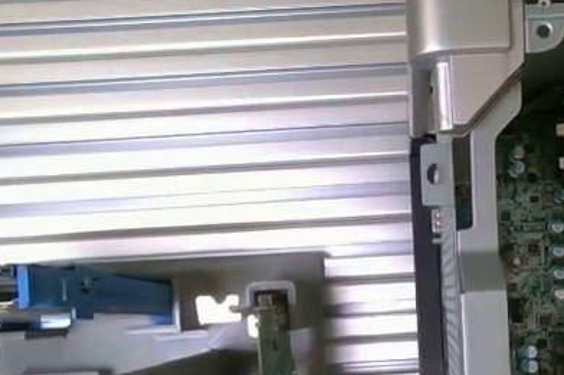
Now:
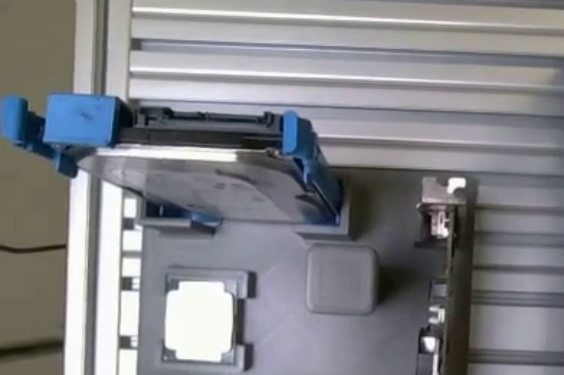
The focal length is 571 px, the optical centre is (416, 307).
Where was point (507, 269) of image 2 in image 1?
[363, 339]
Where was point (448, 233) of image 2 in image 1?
[257, 333]
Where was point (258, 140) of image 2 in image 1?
[3, 292]
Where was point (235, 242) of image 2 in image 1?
[89, 339]
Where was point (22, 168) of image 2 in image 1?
out of view
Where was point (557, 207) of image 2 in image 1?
[404, 274]
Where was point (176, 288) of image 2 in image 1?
out of view
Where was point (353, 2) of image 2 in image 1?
[181, 89]
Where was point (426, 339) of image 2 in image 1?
out of view
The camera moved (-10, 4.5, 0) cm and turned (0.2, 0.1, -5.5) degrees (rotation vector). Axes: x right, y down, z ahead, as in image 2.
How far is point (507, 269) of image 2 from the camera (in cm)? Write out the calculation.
Same point in image 1: (363, 339)
Lens distortion: small
With the camera's turn undone = (363, 339) rotated by (-0.2, -0.1, 5.5) degrees = (359, 336)
Disparity in x = 359 - 507 = -148 px
Pixels from centre = 359 - 416 = -57 px
Depth = (focal length * move right - pixels from centre * move ahead) / disparity = (571 * (-10) - (-57) * 0) / (-148) = (-5710 - 0) / (-148) = -5710 / (-148) = 38.6 cm
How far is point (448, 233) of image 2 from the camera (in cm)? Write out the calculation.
Same point in image 1: (257, 333)
Lens distortion: small
With the camera's turn undone = (257, 333) rotated by (-0.2, -0.1, 5.5) degrees = (254, 320)
Disparity in x = 254 - 448 = -194 px
Pixels from centre = 254 - 416 = -162 px
Depth = (focal length * move right - pixels from centre * move ahead) / disparity = (571 * (-10) - (-162) * 0) / (-194) = (-5710 - 0) / (-194) = -5710 / (-194) = 29.4 cm
